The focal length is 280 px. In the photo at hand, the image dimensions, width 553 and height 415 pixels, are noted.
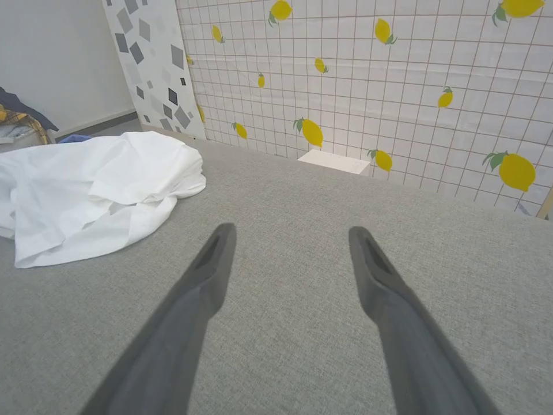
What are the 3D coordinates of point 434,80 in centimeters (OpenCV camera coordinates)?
(38.4, -30.8, 67.4)

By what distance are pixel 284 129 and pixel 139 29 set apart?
2.656ft

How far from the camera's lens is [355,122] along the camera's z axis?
85.0 centimetres

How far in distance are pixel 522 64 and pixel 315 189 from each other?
57.1cm

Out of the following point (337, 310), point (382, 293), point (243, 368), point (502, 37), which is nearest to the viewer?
point (382, 293)

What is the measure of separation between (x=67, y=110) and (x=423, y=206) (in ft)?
6.673

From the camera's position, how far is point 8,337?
8.62 inches

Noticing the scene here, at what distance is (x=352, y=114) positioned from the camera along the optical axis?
0.843 meters

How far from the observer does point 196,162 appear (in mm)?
375

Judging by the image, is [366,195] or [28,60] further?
[28,60]

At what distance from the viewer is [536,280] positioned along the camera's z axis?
222 millimetres

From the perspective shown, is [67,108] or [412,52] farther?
[67,108]

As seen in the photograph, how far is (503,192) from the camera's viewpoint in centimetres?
69.8

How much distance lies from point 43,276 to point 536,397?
0.395 m

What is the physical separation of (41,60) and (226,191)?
1.808 metres

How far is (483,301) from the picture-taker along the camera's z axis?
0.210m

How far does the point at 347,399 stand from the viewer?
6.44 inches

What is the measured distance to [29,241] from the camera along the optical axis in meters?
0.290

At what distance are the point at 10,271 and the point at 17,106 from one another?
50.65 inches

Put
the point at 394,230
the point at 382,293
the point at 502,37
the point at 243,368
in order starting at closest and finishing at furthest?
the point at 382,293 < the point at 243,368 < the point at 394,230 < the point at 502,37

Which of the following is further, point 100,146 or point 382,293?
point 100,146

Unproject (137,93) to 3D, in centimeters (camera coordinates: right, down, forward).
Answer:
(-71.9, -59.3, 147.2)

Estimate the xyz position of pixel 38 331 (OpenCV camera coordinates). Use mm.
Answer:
(-187, 98, 220)
